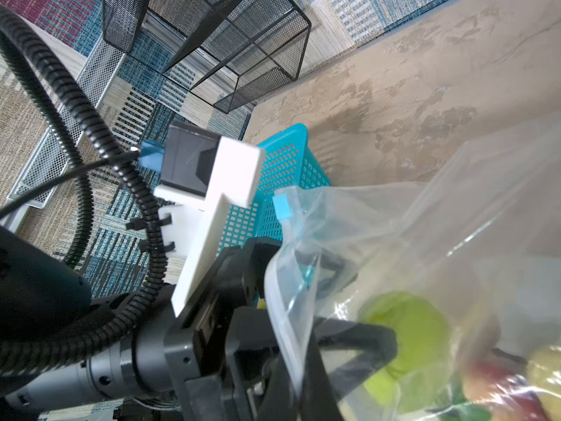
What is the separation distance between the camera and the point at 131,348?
12.8 centimetres

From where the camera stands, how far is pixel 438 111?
11.45 inches

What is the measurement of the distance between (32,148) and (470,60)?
0.839 m

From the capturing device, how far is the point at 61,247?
61.3 cm

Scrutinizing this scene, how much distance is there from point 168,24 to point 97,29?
16.8 cm

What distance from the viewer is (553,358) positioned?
0.144 meters

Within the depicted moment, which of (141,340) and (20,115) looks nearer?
(141,340)

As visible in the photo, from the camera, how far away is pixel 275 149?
15.25 inches

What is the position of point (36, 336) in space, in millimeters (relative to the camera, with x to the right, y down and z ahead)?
(-104, 50, 111)

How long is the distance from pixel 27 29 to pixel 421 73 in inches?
15.77

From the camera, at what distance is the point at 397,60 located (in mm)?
372

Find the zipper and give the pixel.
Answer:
(282,309)

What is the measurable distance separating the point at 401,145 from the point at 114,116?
27.45 inches

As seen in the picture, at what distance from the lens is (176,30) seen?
639 millimetres

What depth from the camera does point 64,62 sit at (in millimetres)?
587

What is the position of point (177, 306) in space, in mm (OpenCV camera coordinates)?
(-51, 46, 125)

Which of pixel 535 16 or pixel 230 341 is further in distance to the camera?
pixel 535 16

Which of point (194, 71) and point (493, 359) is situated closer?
point (493, 359)
